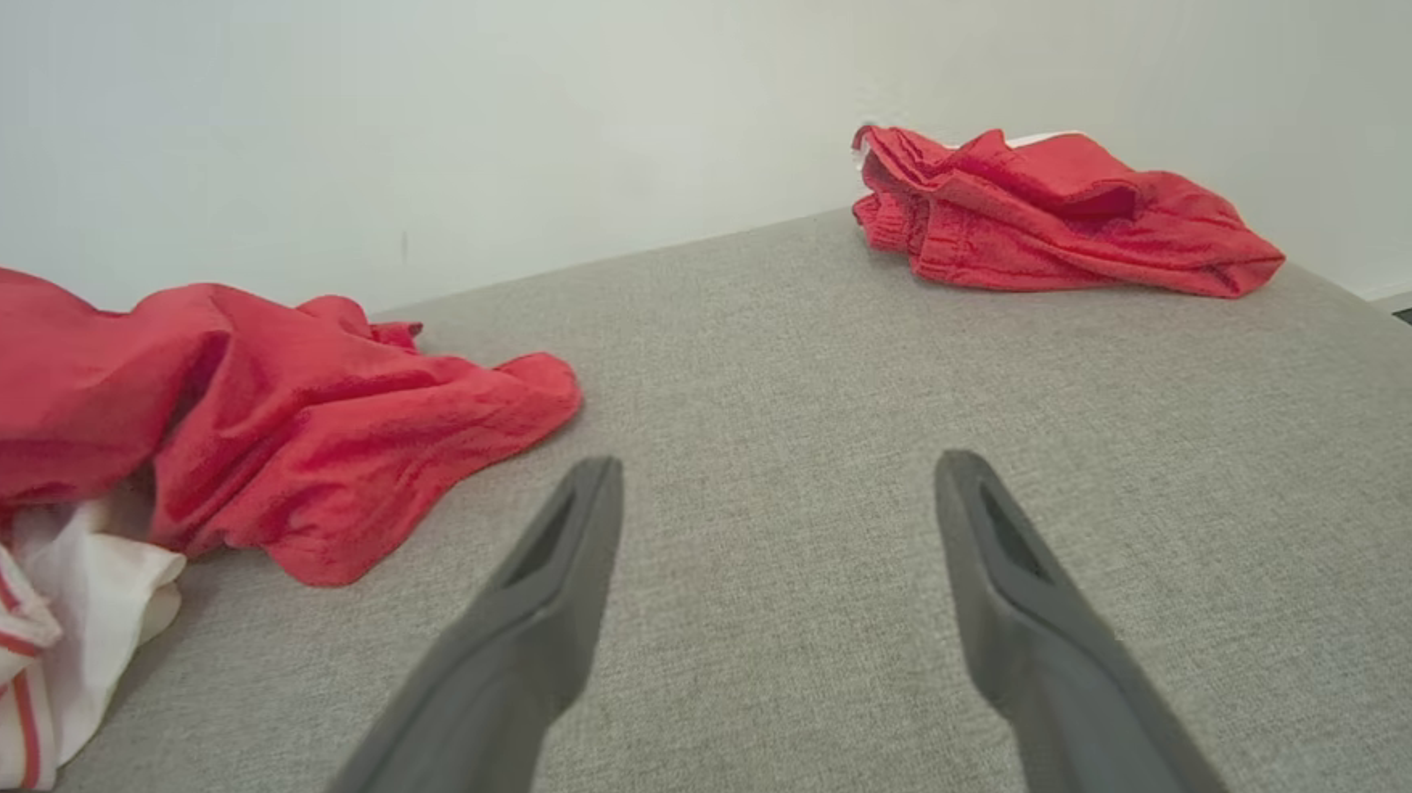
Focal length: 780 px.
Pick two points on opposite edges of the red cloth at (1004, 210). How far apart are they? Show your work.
Actual span ≈ 18.7 cm
Opposite edges: (855, 205), (1239, 219)
Span in pixels = √((1239 − 855)² + (219 − 205)²) = 384 px
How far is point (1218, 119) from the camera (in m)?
0.67
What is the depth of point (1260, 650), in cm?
19.3
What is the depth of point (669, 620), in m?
0.22
